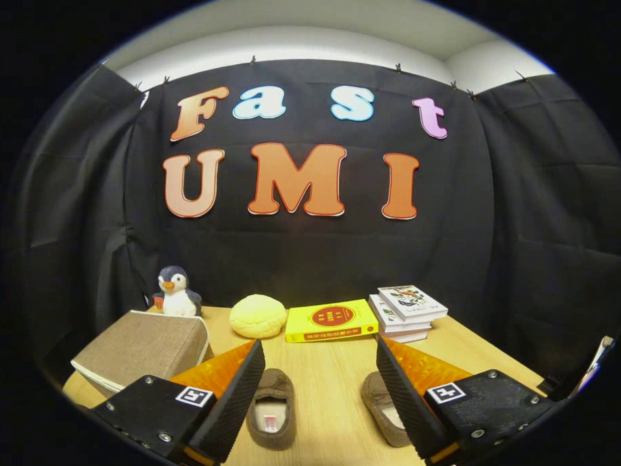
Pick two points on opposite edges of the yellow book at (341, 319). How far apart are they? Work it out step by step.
Real size ≈ 26.7 cm
Edges: (285, 327), (374, 316)
Size in the image = √((374 − 285)² + (327 − 316)²) = 90 px
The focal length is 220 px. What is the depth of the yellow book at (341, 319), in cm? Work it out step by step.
Depth = focal length × real size / size in the image = 220 × 26.7 / 90 = 65.3 cm
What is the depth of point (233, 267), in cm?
85.6
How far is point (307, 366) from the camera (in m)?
0.487
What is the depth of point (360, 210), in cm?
85.1
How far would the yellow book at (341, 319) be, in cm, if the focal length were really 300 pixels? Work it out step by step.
Depth = focal length × real size / size in the image = 300 × 26.7 / 90 = 89.0 cm
